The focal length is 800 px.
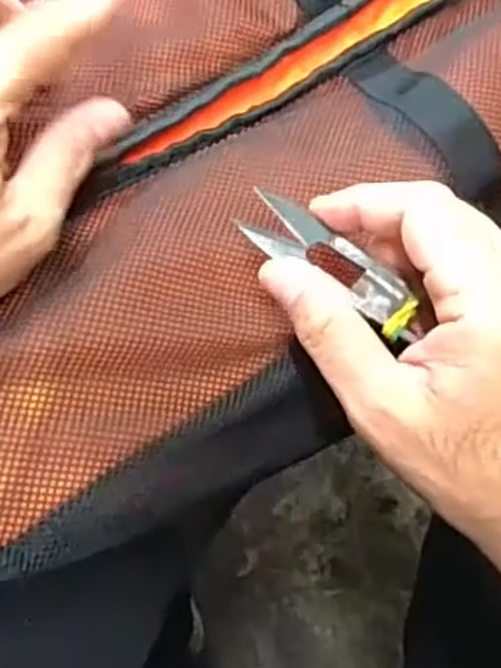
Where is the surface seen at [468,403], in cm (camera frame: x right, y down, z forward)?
(7.0, 2.1, 26.6)

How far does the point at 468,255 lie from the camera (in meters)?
0.27

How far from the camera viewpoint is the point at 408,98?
0.36 m

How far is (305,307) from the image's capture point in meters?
0.29

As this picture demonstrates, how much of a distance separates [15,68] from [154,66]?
8.5 centimetres

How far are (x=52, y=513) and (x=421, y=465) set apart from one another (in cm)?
13.3

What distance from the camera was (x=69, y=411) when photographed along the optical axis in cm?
31.4

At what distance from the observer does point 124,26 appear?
0.34 metres

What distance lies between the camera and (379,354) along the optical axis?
0.940 ft

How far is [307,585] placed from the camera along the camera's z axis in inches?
49.72

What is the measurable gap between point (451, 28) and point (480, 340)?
195 millimetres

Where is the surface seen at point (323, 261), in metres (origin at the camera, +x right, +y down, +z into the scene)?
(0.028, -0.029, 0.310)

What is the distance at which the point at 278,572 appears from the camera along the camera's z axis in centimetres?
127.0

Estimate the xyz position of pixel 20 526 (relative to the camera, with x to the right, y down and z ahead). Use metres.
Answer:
(-0.083, 0.067, 0.302)

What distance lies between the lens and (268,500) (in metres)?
1.28
